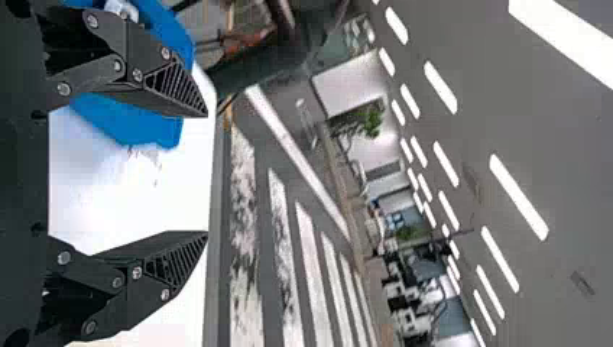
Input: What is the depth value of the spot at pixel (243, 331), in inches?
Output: Roughly 75.2 in.
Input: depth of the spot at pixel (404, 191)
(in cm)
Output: Roughly 755.4 cm.
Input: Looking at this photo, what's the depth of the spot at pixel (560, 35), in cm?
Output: Roughly 225.6 cm.
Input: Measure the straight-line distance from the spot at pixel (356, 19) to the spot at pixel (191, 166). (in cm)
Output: Roughly 731.1 cm.
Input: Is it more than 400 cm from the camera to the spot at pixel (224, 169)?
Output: Nope.
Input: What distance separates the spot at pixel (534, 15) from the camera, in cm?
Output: Roughly 243.3 cm.
